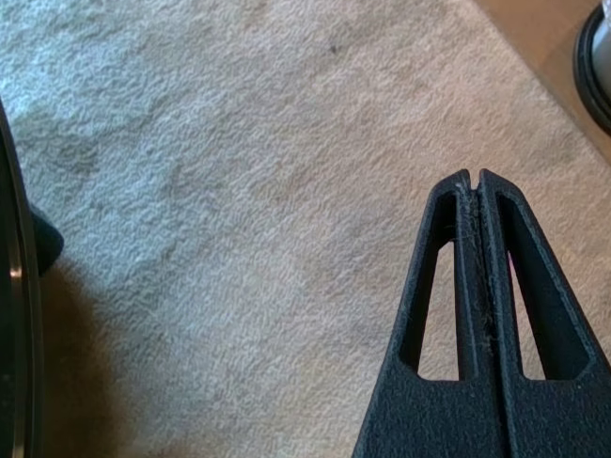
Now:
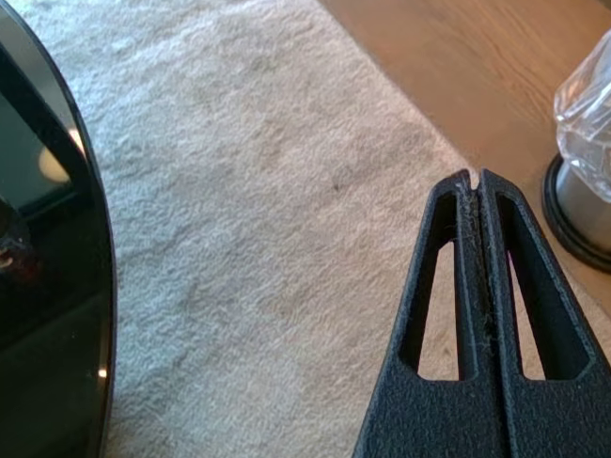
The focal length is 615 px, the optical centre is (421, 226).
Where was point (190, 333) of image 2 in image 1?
[177, 222]
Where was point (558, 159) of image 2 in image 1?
[598, 14]
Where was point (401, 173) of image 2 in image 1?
[410, 31]
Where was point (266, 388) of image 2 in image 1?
[264, 282]
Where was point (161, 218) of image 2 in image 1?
[133, 89]
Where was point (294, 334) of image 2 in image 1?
[292, 223]
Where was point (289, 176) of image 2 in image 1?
[278, 35]
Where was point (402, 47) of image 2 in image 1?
out of view
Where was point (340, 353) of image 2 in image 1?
[343, 243]
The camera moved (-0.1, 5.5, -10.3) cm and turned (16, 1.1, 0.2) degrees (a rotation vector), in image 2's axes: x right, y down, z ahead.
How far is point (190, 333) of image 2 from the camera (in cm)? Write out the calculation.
Same point in image 1: (177, 222)
Lens distortion: small
Without the rotation = (177, 222) rotated by (-16, -1.1, -0.2) degrees = (154, 400)
Shift in y = 400 - 333 = 67 px
Pixels from centre = 400 - 226 = 174 px
Depth = (focal length × move down - pixels from centre × move ahead) / shift = (615 × 5.5 - 174 × (-10.3)) / 67 = (3382.5 - (-1792.2)) / 67 = 5174.7 / 67 = 77.2 cm
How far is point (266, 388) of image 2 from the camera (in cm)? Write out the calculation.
Same point in image 1: (264, 282)
Lens distortion: small
Without the rotation = (264, 282) rotated by (-16, -1.1, -0.2) degrees = (241, 466)
Shift in y = 466 - 388 = 78 px
Pixels from centre = 466 - 226 = 240 px
Depth = (focal length × move down - pixels from centre × move ahead) / shift = (615 × 5.5 - 240 × (-10.3)) / 78 = (3382.5 - (-2472)) / 78 = 5854.5 / 78 = 75.1 cm
